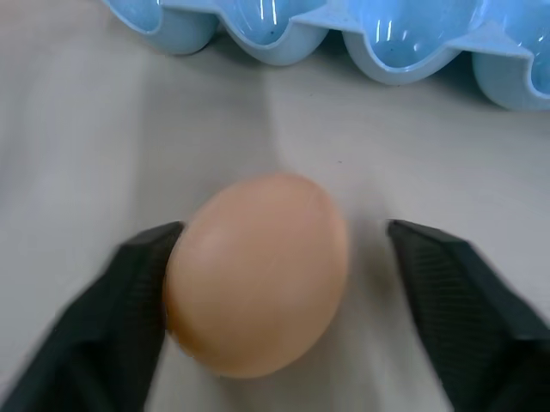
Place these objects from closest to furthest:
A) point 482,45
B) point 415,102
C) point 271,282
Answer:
point 271,282, point 482,45, point 415,102

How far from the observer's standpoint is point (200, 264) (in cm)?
7.8

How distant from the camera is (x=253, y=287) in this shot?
0.243 feet

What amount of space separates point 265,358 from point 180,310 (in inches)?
0.85

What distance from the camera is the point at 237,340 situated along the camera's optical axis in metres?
0.072

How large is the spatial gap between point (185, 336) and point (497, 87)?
13.4 cm

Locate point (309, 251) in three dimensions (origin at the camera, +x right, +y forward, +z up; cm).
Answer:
(0.9, 7.9, -1.1)

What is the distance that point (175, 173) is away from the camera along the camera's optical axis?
126mm

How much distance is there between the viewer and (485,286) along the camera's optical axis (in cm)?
6.3

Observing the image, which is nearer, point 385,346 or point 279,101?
point 385,346

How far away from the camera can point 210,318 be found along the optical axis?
73 mm

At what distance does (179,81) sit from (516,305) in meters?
0.145

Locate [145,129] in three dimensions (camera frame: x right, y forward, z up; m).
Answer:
(-0.051, 0.139, 0.031)

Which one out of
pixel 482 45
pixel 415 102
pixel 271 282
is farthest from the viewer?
pixel 415 102

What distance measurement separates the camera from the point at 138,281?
6.6 cm

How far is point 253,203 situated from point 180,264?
0.073ft

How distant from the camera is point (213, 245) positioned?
0.261 ft

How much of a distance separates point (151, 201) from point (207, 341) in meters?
0.064

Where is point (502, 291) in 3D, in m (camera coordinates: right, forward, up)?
(0.044, 0.063, -0.016)

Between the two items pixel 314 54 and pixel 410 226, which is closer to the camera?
pixel 410 226

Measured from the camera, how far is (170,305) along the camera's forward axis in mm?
77

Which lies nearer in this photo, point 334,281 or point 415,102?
point 334,281

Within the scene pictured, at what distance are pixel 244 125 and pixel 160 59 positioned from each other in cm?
6.1
